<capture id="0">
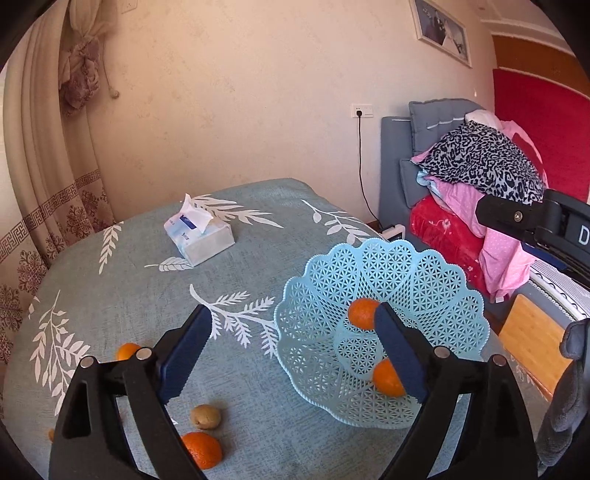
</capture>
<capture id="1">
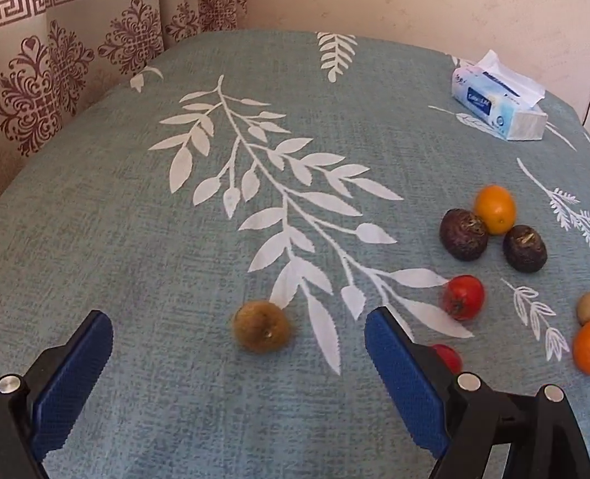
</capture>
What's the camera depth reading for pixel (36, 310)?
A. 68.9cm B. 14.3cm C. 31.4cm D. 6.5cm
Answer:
B.
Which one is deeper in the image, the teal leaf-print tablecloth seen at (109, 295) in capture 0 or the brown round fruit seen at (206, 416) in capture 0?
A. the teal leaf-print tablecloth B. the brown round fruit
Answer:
A.
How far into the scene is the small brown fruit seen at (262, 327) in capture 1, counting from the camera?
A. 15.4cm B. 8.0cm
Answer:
A.
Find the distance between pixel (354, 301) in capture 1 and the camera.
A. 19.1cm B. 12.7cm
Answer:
A.
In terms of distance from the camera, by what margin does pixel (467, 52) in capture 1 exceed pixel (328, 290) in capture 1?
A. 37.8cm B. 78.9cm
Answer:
B.
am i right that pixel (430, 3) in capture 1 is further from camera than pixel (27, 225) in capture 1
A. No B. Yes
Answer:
B.
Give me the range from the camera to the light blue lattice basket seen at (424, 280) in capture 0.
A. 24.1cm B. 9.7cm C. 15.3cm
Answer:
A.
